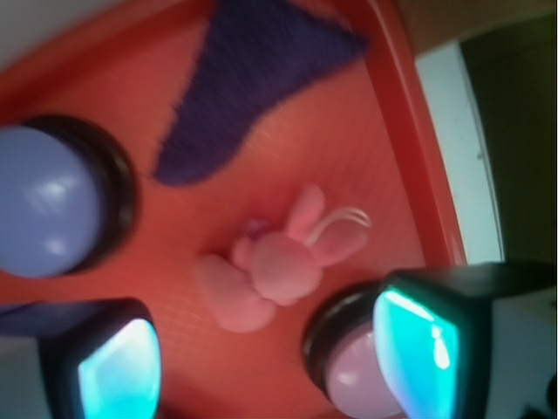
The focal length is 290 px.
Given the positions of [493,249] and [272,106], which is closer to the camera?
[272,106]

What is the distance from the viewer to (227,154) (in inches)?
5.60

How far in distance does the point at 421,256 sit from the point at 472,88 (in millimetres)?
101

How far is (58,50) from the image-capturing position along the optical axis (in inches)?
4.75

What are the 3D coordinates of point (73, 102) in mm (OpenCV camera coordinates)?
(-94, -55, 135)

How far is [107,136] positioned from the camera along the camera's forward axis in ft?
0.46

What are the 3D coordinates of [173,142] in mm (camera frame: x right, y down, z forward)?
(-42, -32, 130)

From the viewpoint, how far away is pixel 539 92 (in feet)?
0.48

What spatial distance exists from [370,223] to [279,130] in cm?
7.3

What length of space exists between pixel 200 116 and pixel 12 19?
10.9 centimetres

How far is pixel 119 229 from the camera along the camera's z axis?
0.14m

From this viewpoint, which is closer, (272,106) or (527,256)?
(272,106)

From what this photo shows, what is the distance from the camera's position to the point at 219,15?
0.377 feet

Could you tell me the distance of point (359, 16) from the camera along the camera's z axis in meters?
0.13

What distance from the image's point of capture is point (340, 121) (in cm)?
14.8

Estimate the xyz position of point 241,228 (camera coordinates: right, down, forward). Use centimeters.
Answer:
(-1.3, 0.8, 15.7)

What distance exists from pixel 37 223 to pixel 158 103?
7.7 cm

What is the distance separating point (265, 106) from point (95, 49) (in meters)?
0.08

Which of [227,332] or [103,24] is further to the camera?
[227,332]

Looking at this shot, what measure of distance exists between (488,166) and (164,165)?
186 mm

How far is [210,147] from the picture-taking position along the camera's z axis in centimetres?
13.4
